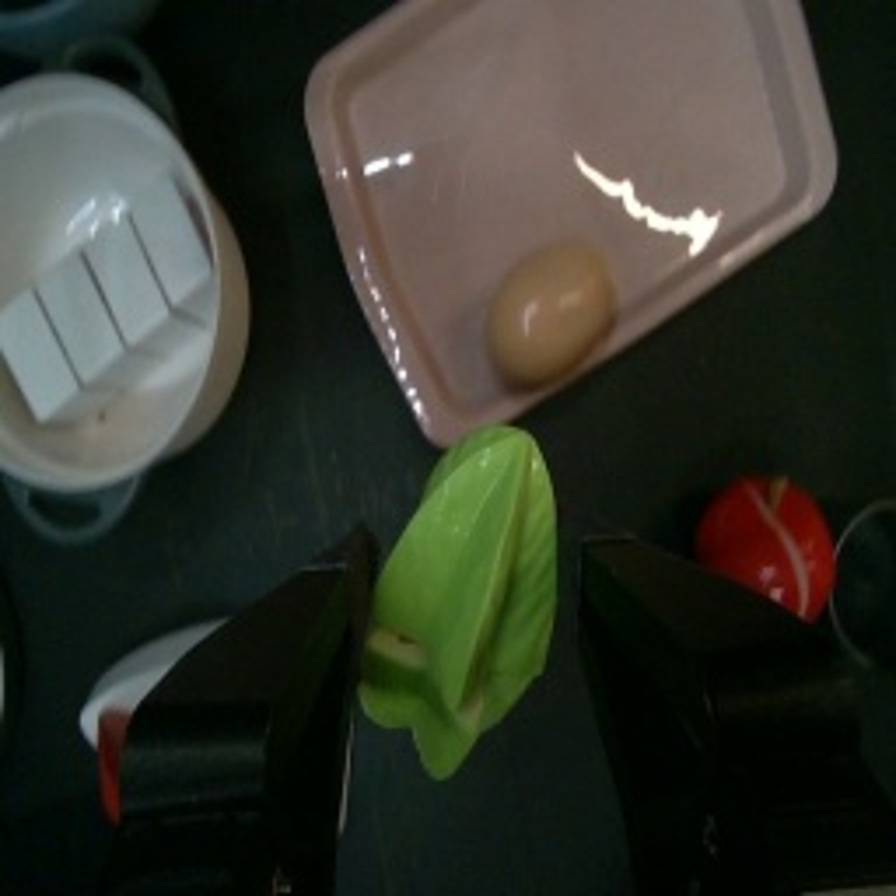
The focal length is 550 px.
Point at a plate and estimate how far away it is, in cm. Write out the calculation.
Position in the image: (698, 141)
Opposite edges: (345, 258), (814, 64)
Size in pixels = sqrt((814 - 345)^2 + (258 - 64)^2) = 508 px
Physical size: about 25.0 cm
Depth = focal length * physical size / size in pixels = 550 * 25.0 / 508 = 27.1 cm
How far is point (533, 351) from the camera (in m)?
0.25
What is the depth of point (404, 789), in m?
0.29
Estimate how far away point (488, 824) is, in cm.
29.3
